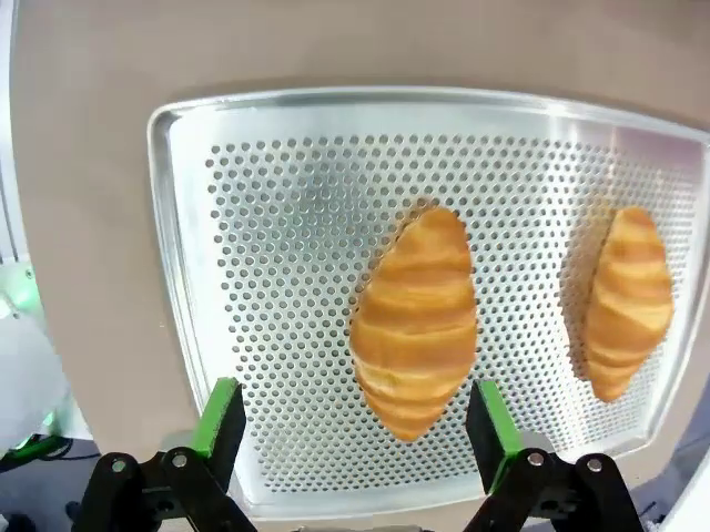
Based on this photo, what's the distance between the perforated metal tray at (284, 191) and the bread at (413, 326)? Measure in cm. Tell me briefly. About 9.7 centimetres.
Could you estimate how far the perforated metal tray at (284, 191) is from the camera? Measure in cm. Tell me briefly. 20.8 centimetres.
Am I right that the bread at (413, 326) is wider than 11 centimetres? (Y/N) N
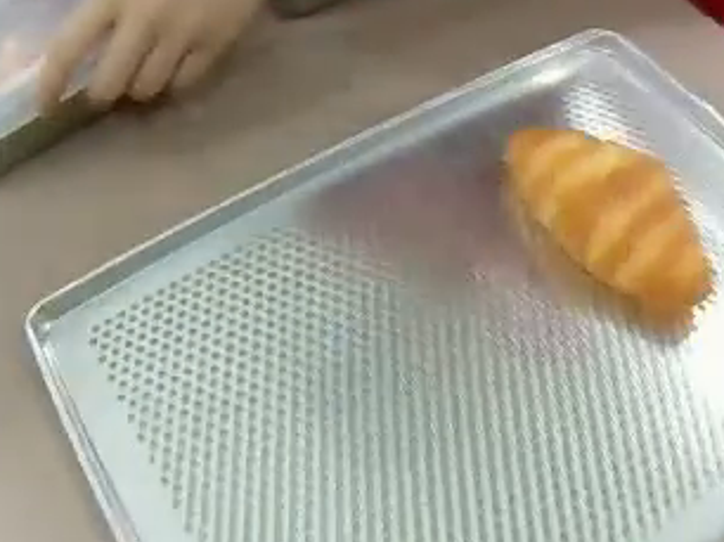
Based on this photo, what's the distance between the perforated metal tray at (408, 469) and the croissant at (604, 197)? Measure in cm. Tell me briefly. About 16.3 centimetres.
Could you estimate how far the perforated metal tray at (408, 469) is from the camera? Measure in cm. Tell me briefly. 39.1 centimetres.
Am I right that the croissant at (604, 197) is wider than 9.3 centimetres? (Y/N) N
